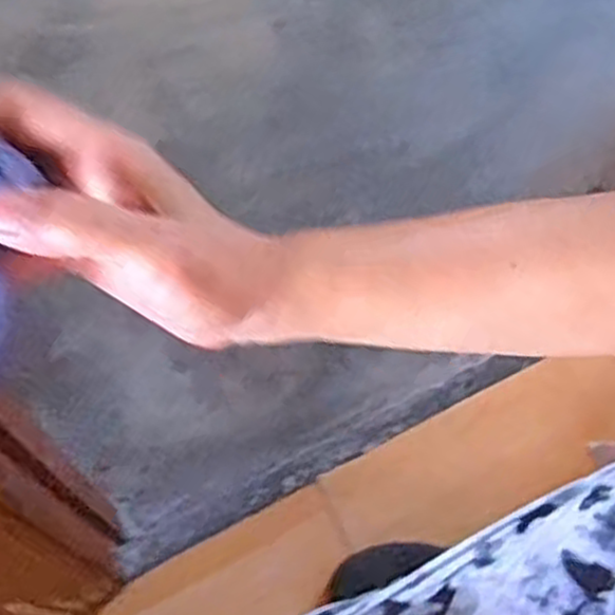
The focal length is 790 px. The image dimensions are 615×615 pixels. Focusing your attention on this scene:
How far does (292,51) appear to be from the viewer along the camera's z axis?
1153 millimetres

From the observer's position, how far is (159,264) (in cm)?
28.5

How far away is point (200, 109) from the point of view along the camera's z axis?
1.111 m

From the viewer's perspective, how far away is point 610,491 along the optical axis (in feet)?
1.678

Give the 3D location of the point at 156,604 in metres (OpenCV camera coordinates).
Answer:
(-0.144, 0.283, 0.862)

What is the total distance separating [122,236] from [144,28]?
993 mm

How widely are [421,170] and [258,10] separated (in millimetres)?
375

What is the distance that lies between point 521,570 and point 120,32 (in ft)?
3.175

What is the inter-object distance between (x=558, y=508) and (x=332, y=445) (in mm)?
441

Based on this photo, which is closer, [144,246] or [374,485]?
[144,246]

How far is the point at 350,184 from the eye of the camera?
1.077 metres

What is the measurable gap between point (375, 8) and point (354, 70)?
4.87 inches

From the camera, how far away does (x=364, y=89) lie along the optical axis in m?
1.127

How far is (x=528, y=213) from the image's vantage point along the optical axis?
0.381 m

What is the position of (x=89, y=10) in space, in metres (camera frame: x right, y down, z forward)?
(-0.334, -0.456, 1.174)

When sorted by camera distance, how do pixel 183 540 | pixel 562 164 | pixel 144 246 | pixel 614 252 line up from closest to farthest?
pixel 144 246 < pixel 614 252 < pixel 183 540 < pixel 562 164

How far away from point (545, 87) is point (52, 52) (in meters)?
0.731

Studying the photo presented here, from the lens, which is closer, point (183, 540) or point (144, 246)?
point (144, 246)

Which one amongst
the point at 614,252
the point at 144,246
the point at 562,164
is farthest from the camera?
the point at 562,164

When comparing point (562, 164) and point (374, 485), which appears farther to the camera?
point (562, 164)

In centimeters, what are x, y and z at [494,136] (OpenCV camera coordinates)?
(27.1, -24.8, 110.5)

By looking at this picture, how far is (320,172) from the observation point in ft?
3.544

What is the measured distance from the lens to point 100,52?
113.3 cm
